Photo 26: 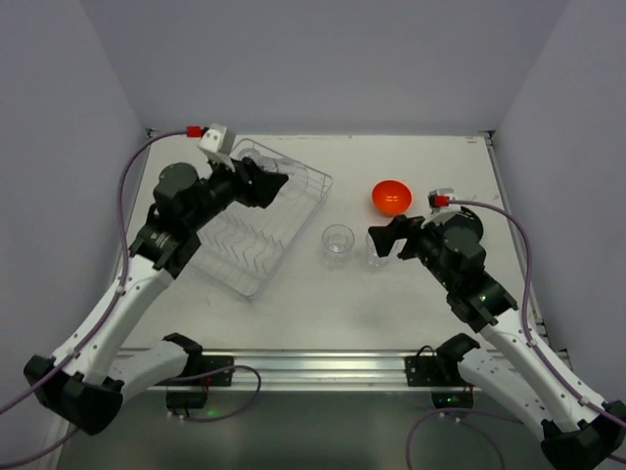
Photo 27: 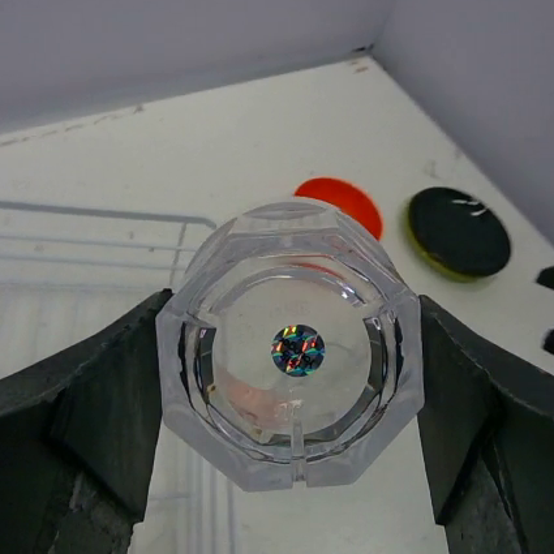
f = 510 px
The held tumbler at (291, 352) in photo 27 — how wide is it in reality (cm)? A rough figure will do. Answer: 6 centimeters
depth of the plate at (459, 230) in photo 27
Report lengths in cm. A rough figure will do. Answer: 69 centimeters
